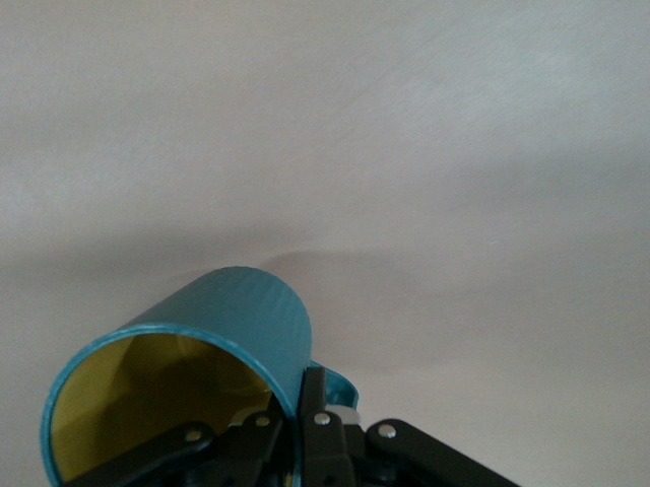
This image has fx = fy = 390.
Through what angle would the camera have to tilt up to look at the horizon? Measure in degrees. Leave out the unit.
78
